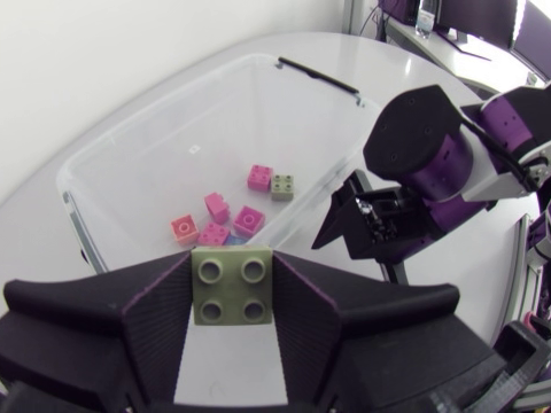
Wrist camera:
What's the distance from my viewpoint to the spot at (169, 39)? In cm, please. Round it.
51
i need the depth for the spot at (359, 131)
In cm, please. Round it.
26
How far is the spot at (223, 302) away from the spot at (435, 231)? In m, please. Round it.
0.17
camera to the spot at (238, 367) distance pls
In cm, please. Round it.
26
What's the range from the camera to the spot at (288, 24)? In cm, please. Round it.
83
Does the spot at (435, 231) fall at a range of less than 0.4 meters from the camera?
Yes
